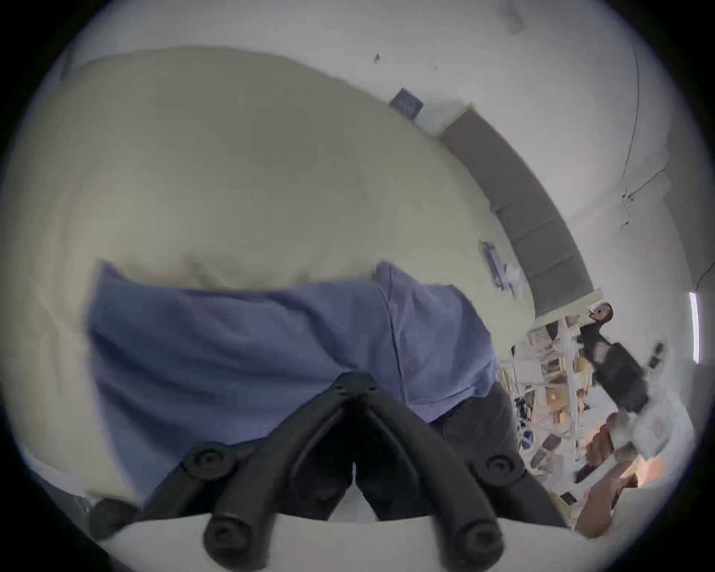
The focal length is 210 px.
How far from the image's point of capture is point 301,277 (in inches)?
7.44

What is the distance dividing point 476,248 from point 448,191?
202 mm

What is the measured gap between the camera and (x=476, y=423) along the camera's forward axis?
260mm

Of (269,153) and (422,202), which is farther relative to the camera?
(422,202)

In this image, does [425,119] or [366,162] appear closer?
[366,162]

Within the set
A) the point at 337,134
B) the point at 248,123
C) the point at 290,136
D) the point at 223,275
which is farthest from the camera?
the point at 337,134

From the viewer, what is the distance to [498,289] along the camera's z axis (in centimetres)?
51.6

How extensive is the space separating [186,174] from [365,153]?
326 millimetres

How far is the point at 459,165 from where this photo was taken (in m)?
0.851

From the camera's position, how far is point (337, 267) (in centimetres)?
21.7

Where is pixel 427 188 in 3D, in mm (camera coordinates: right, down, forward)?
(174, -246, 473)

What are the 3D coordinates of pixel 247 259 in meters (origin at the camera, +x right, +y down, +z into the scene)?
(-0.094, -0.023, 0.163)

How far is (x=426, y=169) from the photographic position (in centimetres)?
54.0

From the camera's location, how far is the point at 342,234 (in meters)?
0.239

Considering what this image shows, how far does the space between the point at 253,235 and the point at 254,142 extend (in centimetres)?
15.3

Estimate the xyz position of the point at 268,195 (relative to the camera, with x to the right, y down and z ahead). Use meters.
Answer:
(-0.095, -0.097, 0.198)

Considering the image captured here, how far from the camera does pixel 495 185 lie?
2.540 ft

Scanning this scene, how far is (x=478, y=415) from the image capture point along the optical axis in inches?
10.50

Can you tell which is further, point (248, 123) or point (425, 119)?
point (425, 119)

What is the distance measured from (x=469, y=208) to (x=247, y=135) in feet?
2.213

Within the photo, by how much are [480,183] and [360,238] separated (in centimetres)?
93.8

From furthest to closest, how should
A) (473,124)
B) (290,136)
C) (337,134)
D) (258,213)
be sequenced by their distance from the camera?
1. (473,124)
2. (337,134)
3. (290,136)
4. (258,213)

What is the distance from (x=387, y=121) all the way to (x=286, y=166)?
586 mm
